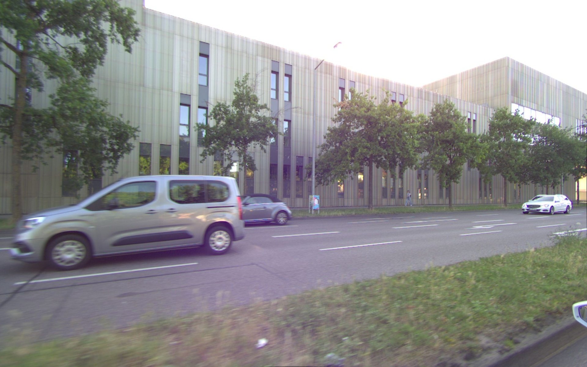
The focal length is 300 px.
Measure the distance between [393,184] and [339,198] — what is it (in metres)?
7.92

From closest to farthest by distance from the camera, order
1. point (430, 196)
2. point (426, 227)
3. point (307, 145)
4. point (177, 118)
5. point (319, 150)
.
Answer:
point (426, 227)
point (177, 118)
point (319, 150)
point (307, 145)
point (430, 196)

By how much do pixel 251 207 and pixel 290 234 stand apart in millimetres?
3085

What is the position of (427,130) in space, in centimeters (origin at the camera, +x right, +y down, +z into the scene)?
(1216, -492, 2772)

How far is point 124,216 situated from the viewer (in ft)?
19.5

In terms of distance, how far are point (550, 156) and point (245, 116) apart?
37.4m

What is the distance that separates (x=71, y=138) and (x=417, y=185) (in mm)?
33615

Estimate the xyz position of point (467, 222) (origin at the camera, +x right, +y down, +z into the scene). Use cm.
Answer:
(814, 169, 1429)

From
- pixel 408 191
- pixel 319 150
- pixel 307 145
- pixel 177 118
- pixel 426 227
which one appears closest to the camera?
pixel 426 227

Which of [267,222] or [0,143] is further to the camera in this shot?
[0,143]

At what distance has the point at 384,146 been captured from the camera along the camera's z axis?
69.3ft

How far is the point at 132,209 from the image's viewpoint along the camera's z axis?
19.8ft

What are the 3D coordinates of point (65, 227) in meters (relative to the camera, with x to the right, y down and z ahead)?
(-4.19, 0.74, 5.48)

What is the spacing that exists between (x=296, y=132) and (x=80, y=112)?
18173 millimetres

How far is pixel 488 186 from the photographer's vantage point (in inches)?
1742

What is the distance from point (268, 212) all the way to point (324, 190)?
15321mm

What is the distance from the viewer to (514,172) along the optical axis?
38.7 m

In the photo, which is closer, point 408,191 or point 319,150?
point 319,150

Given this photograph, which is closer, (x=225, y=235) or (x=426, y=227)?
(x=225, y=235)

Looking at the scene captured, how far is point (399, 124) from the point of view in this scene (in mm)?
20173

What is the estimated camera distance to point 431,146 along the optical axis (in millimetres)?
26744

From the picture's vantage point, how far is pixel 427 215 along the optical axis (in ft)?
63.0

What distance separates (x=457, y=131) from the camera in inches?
996
